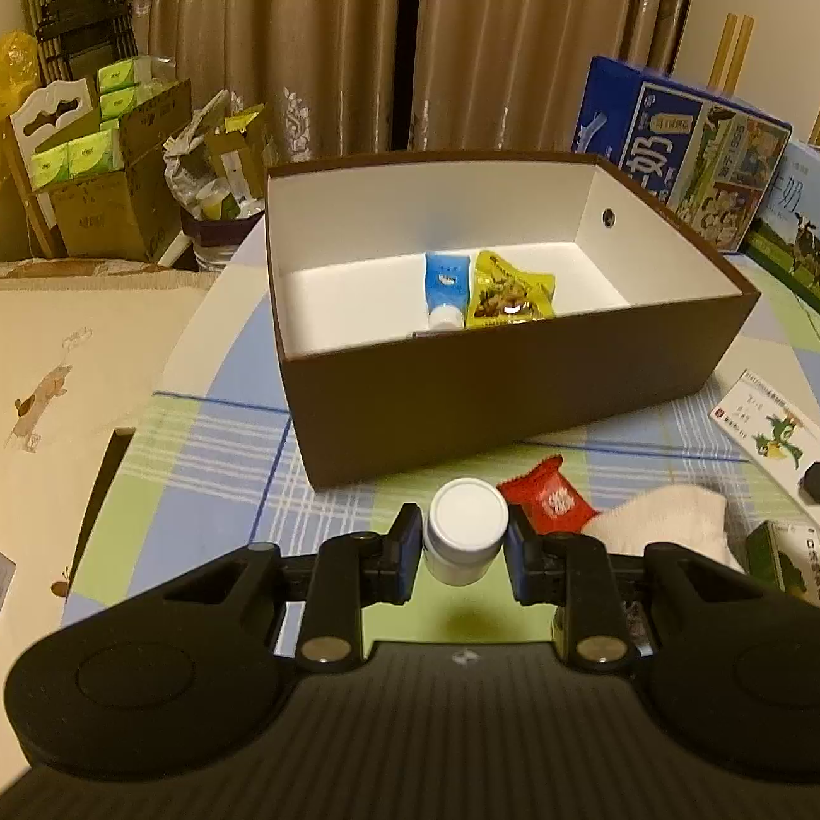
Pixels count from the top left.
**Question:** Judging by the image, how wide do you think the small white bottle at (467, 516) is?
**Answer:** approximately 2.3 centimetres

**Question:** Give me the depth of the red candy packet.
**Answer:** approximately 28.4 centimetres

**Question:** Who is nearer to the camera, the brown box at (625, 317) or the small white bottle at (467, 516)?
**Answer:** the small white bottle

